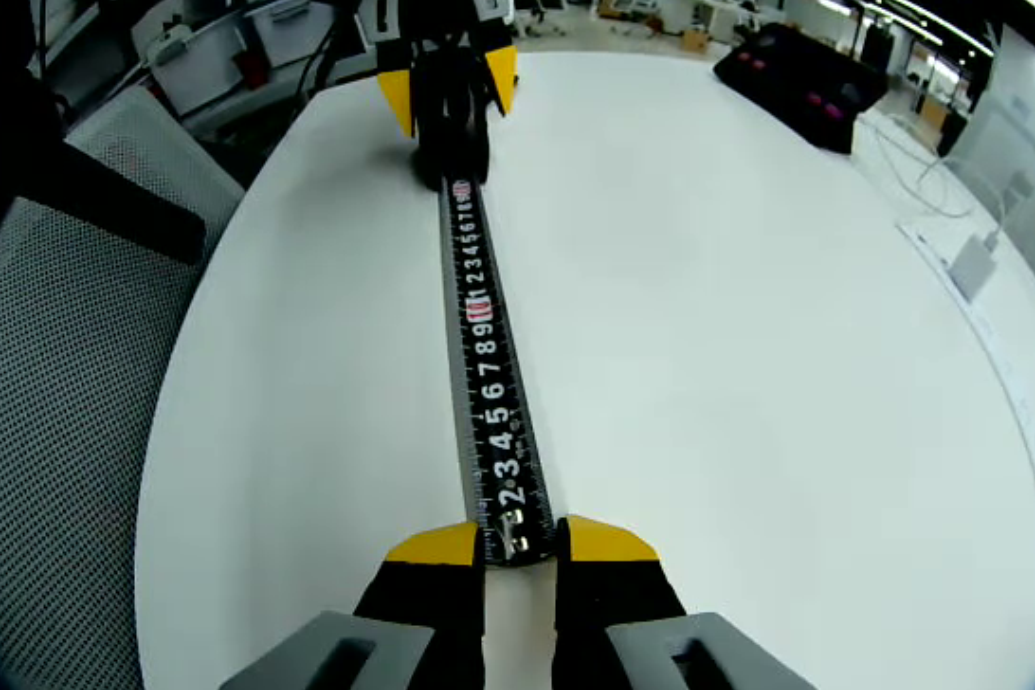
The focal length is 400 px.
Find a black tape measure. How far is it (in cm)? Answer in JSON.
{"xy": [503, 467], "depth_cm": 13.0}
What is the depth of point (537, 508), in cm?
11.9
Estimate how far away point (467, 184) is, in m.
0.239
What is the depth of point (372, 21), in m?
0.195
